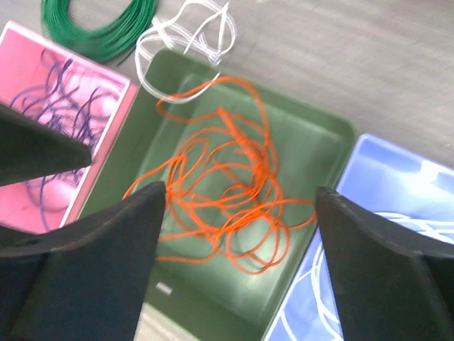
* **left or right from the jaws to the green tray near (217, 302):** Left.
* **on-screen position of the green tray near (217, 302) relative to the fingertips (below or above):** Below.
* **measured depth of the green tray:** 28.0 cm.
